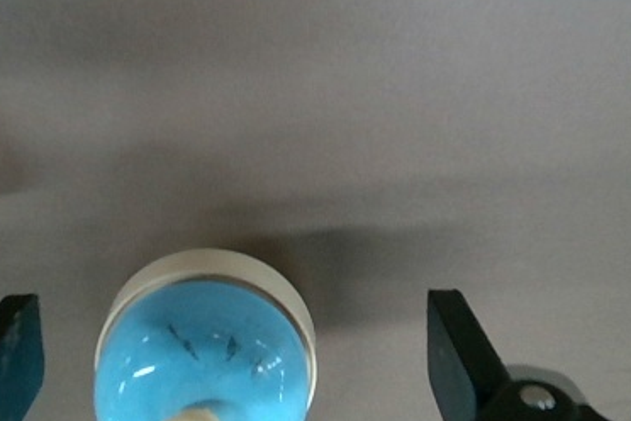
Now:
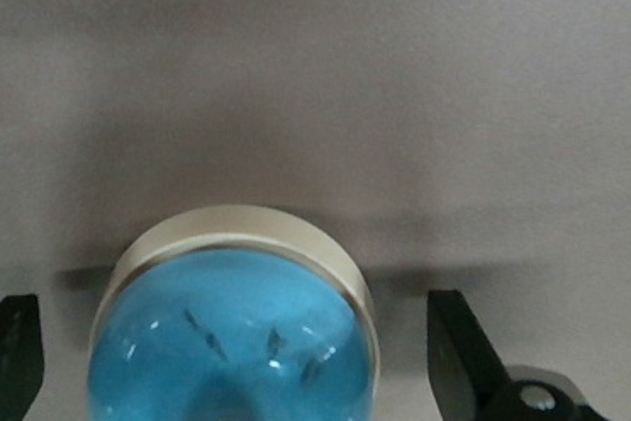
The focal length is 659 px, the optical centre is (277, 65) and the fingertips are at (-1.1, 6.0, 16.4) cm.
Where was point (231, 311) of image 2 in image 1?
[202, 326]
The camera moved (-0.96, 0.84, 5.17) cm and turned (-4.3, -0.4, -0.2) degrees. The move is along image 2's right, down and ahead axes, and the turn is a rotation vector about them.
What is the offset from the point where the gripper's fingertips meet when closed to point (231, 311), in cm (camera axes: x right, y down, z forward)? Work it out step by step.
Same point in image 1: (202, 326)
Lens distortion: small
With the camera's turn undone = (202, 326) rotated by (4.3, 0.4, 0.2) degrees = (208, 270)
Parallax in y = 270 - 311 = -41 px
Pixels from centre = 270 - 65 = 205 px
Depth = (focal length × move down - pixels from centre × move ahead) / parallax = (659 × 0.84 - 205 × 5.17) / (-41) = (553.56 - 1059.85) / (-41) = -506.29 / (-41) = 12.3 cm
Right of the camera = (x - centre x) × depth / focal length = (231 - 277) × 12.3 / 659 = -0.9 cm
Down from the camera = (y - centre y) × depth / focal length = (311 - 65) × 12.3 / 659 = 4.6 cm
Offset = (right, down, depth) - fingertips = (-0.9, 4.6, 12.3) - (-1.1, 6.0, 16.4) = (0.2, -1.4, -4.1) cm
Is that point where the fingertips would close? no
